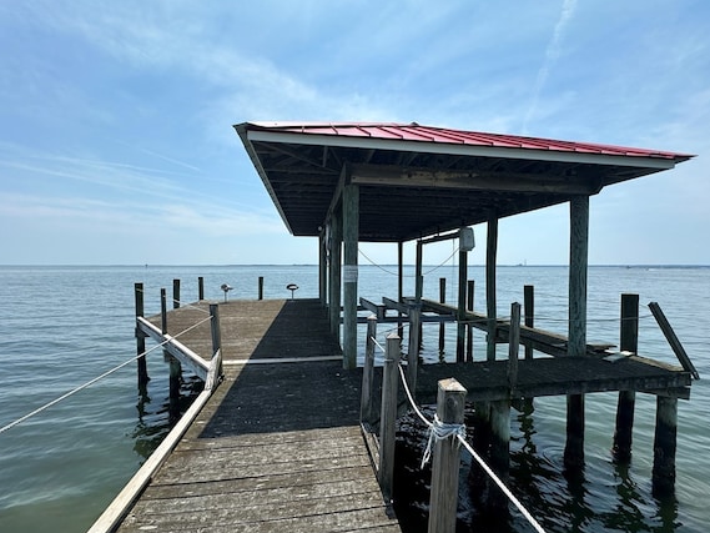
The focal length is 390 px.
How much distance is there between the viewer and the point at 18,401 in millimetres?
11719

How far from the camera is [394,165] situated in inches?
266

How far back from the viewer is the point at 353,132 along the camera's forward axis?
5.78 m

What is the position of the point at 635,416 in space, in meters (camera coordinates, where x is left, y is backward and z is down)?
(-7.69, -10.36, 4.10)

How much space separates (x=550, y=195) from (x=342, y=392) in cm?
598

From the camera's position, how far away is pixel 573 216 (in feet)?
24.6

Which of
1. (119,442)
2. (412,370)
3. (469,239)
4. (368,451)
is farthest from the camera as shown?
(469,239)

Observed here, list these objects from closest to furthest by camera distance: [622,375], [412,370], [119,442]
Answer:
[412,370], [622,375], [119,442]

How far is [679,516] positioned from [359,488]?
239 inches

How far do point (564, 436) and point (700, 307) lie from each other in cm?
3808

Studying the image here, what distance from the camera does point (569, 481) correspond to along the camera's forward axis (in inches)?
272

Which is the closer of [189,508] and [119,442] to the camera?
[189,508]

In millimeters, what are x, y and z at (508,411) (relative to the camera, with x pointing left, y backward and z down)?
(-2391, -5910, 2253)

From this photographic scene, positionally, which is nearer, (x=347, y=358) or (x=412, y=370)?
(x=412, y=370)

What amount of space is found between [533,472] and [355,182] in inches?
251

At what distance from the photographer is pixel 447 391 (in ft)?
7.77

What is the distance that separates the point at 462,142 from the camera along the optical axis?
584cm

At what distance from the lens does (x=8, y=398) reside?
11897mm

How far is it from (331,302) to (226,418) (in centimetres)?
563

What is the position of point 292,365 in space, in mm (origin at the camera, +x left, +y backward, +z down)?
(1133, -7014, 1803)

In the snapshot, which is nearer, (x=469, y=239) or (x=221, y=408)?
(x=221, y=408)

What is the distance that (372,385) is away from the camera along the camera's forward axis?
14.4 feet

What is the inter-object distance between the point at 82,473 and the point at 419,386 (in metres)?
6.88
